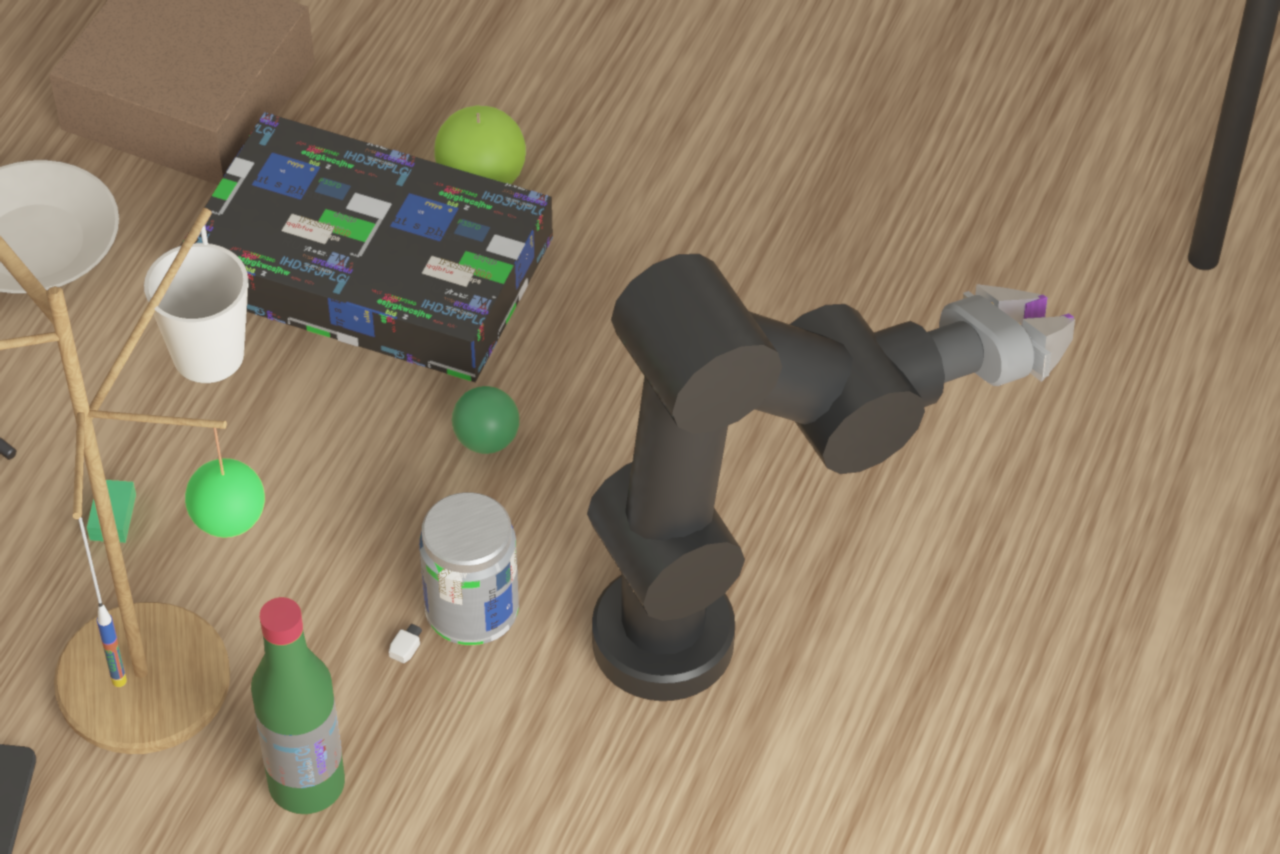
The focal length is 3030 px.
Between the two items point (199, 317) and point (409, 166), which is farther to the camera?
point (409, 166)

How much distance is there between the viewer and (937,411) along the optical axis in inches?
101.48

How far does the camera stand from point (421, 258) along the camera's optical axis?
2.604 metres

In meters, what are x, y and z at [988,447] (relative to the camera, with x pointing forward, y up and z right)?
(2.555, -0.017, 0.293)

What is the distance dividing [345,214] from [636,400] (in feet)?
0.999

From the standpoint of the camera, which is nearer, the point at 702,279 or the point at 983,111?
the point at 702,279

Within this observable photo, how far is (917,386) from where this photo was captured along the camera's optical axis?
2257 mm

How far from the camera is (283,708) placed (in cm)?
222.1

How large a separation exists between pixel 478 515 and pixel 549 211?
0.390m

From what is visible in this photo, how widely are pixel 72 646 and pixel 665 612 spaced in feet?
1.588

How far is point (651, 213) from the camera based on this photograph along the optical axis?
2712 millimetres

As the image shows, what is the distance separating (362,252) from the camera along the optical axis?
2608mm

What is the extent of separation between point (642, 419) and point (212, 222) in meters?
0.597

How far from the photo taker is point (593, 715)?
2391mm

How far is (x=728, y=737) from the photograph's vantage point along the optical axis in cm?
238.0

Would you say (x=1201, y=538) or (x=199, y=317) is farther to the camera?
(x=1201, y=538)

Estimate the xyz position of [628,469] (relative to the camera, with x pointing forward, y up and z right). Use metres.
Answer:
(2.301, -0.032, -0.009)
